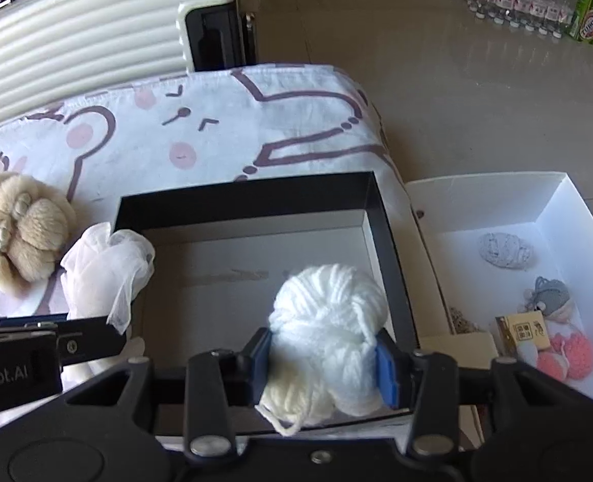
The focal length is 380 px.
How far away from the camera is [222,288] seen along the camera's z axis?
299mm

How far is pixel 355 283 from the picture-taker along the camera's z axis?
133mm

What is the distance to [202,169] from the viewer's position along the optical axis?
37.8cm

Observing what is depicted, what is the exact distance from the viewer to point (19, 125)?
45.6 centimetres

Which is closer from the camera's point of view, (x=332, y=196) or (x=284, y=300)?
(x=284, y=300)

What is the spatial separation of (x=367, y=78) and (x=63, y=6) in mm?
610

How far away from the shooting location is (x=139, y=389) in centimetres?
7.4

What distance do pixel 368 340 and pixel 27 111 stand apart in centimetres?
61.8

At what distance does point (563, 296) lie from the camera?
408 millimetres

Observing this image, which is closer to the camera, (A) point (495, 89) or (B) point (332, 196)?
(B) point (332, 196)

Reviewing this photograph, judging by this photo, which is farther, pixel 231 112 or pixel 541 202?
pixel 541 202

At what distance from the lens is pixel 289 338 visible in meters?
0.13

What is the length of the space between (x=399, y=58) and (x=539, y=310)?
0.66 metres

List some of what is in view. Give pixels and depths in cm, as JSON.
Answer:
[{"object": "white yarn ball", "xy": [327, 328], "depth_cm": 12.6}]

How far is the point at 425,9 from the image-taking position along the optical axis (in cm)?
99.3

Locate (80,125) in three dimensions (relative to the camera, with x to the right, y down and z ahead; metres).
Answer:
(-0.293, -0.154, 0.437)

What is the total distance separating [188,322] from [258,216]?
101 millimetres

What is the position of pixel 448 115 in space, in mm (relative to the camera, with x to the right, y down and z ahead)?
(297, -251, 683)
